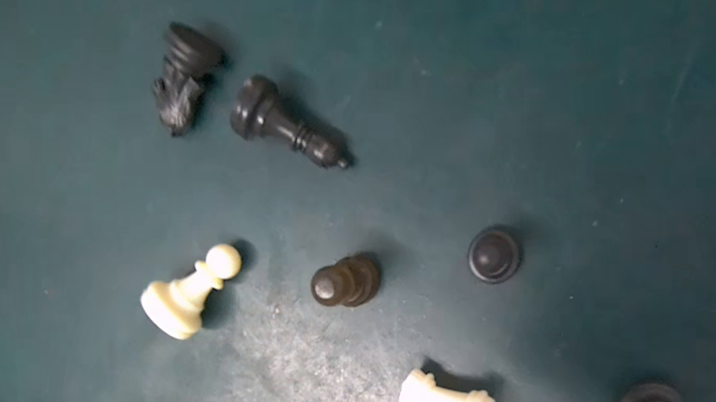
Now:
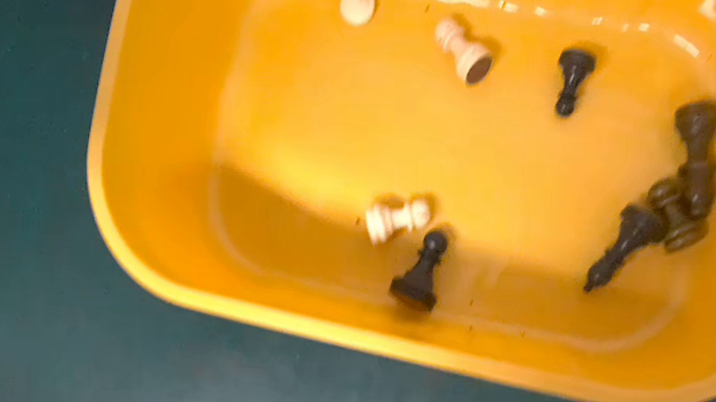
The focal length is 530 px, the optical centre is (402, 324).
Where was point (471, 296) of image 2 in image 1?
out of view
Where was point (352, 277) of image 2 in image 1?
out of view
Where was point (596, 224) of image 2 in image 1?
out of view
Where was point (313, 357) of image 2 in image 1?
out of view
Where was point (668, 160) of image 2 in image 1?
out of view
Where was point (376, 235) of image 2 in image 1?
out of view
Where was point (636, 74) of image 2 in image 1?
out of view
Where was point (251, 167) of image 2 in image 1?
out of view
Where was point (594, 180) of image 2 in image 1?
out of view
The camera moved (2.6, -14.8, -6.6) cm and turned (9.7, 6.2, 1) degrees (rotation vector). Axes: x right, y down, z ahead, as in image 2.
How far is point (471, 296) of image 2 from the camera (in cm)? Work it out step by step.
In image 1: out of view, so can't triangulate
Depth by eye ≈ 23.8 cm
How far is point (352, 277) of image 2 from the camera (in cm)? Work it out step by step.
In image 1: out of view, so can't triangulate
Depth by eye ≈ 24.4 cm
